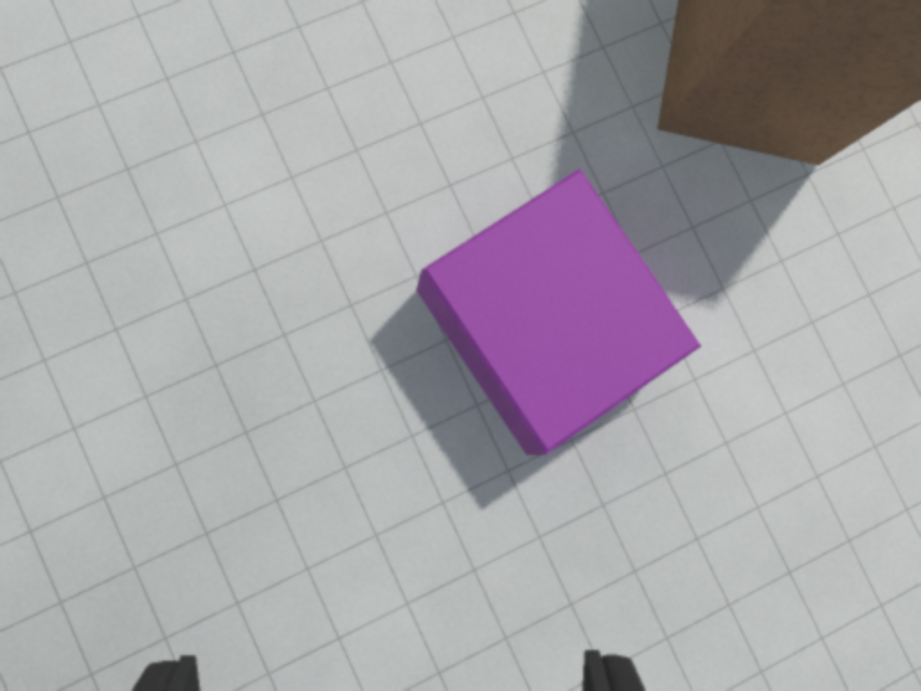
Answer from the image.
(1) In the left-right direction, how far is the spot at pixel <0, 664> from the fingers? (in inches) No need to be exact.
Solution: Left by 3 in
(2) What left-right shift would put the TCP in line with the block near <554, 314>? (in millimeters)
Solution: Right by 29 mm
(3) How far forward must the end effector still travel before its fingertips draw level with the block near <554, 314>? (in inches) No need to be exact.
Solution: 3 in
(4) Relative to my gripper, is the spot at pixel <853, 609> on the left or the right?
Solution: Right
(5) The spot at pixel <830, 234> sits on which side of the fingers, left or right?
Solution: Right
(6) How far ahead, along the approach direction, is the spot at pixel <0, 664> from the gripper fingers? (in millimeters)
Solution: 54 mm
